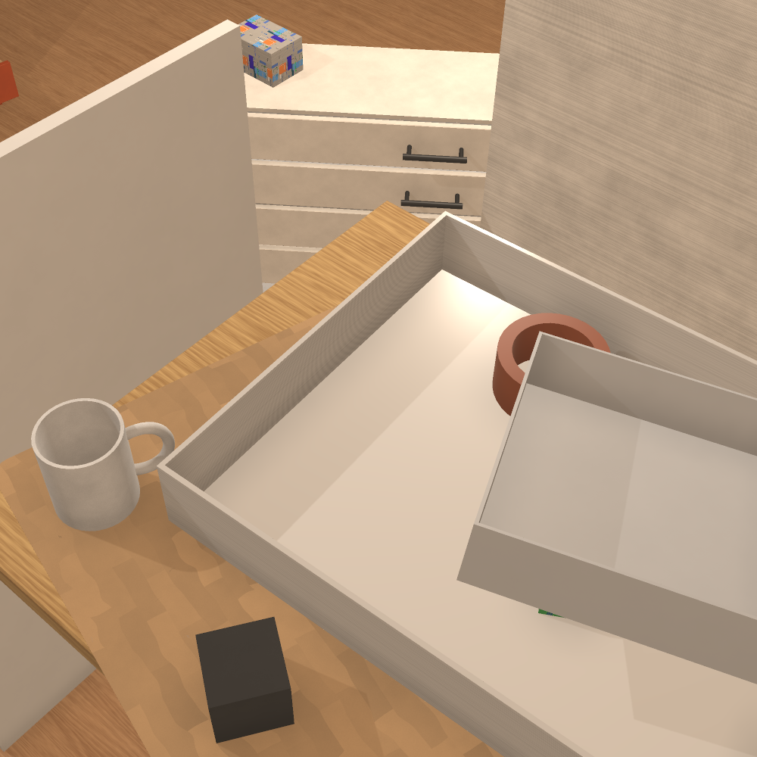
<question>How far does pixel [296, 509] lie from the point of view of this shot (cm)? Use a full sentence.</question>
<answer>The distance between the lens and pixel [296, 509] is 90.7 cm.</answer>
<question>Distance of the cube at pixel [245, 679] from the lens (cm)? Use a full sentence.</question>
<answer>The camera's distance to the cube at pixel [245, 679] comes out to 74.5 cm.</answer>
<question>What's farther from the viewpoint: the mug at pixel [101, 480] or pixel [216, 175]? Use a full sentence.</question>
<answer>Of the mug at pixel [101, 480] and pixel [216, 175], the more remote from the camera is pixel [216, 175].</answer>
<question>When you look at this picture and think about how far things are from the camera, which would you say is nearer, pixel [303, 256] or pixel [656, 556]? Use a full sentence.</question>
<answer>Comparing pixel [303, 256] and pixel [656, 556], the smaller distance from the camera belongs to pixel [656, 556].</answer>
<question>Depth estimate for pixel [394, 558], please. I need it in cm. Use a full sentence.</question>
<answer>Pixel [394, 558] appears at a camera distance of 87.6 cm.</answer>
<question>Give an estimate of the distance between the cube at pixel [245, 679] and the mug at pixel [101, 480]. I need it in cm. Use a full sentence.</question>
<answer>A string stretched from the cube at pixel [245, 679] to the mug at pixel [101, 480] would measure 20.9 cm.</answer>
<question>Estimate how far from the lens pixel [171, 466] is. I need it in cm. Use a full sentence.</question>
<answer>From the lens, pixel [171, 466] is about 85.5 cm away.</answer>
